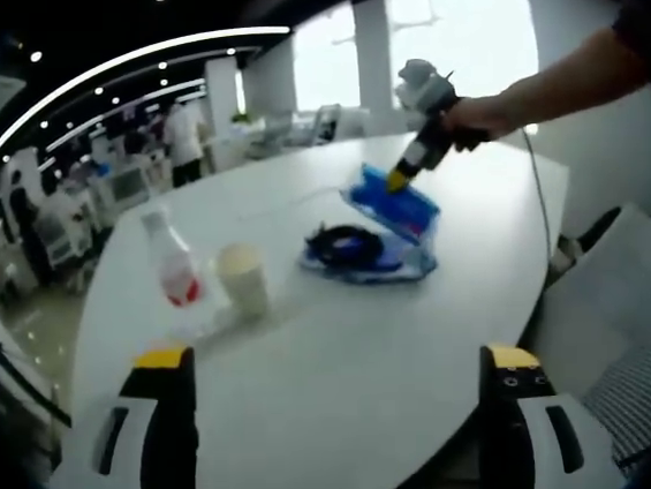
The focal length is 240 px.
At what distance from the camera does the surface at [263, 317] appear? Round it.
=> 31 cm
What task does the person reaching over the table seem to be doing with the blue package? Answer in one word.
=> Opening
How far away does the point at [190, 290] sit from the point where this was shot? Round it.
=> 24 cm
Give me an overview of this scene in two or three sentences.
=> A white table in a bright, open office holds a clear bottle, a pale cup and a blue plastic package with a dark coiled item on it. An arm reaches in from the right, holding a dark device with a yellow tip over the package. People and chairs are blurred in the background, and two gripper jaws with yellow tips show at the bottom.
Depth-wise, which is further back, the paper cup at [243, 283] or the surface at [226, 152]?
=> the surface at [226, 152]
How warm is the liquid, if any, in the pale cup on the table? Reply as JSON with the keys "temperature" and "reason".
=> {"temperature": null, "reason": "A photo can't show how warm something is, and the inside of the cup isn't clear."}
